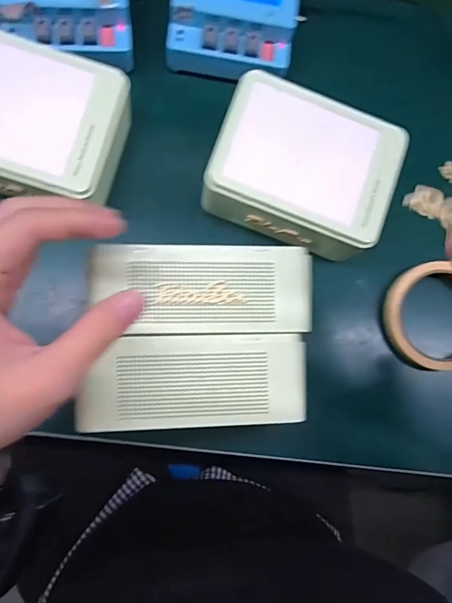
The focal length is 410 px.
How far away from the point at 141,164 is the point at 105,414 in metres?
0.230

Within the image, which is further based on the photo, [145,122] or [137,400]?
[145,122]

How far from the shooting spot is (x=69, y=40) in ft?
1.133

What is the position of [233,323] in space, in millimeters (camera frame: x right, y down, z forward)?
(4, 14, 248)

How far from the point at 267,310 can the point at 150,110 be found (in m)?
0.229

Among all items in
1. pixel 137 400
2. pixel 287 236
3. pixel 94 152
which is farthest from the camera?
pixel 287 236

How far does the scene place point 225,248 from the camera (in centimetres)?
25.7

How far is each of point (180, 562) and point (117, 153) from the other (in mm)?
395

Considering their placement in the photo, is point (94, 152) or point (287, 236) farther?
point (287, 236)

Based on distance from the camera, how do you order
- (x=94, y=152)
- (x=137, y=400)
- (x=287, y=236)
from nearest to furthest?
1. (x=137, y=400)
2. (x=94, y=152)
3. (x=287, y=236)

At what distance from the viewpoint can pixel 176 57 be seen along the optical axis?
367mm

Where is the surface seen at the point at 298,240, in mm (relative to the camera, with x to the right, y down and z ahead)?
(59, -50, 349)

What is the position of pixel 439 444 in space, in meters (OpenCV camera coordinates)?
(0.183, 0.124, 0.360)

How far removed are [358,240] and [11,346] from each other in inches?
10.09

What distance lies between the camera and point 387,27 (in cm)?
44.5

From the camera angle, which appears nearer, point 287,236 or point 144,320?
point 144,320

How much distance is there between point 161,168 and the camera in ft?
1.210

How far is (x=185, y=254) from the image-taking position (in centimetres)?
25.2

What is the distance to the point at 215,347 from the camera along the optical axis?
247mm

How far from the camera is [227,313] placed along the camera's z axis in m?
0.248

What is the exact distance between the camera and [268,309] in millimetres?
254

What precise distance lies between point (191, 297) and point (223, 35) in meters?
0.247

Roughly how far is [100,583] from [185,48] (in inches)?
18.51
